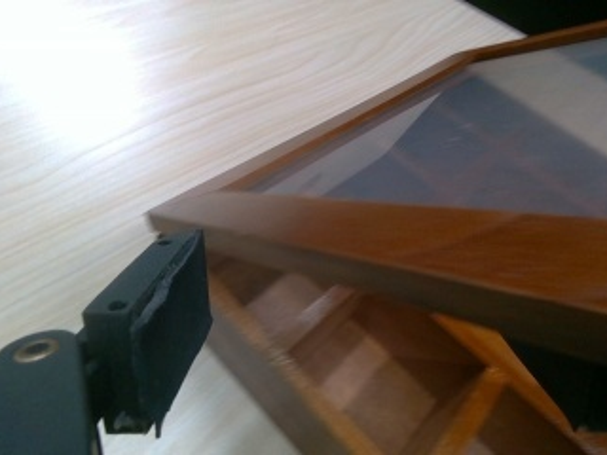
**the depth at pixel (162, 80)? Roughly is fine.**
31 cm

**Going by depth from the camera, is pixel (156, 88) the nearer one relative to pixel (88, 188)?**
no

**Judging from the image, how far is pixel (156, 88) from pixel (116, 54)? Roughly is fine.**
5 cm

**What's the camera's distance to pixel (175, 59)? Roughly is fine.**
33 cm

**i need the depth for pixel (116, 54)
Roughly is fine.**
32 cm

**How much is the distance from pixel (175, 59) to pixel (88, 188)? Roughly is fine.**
15 cm

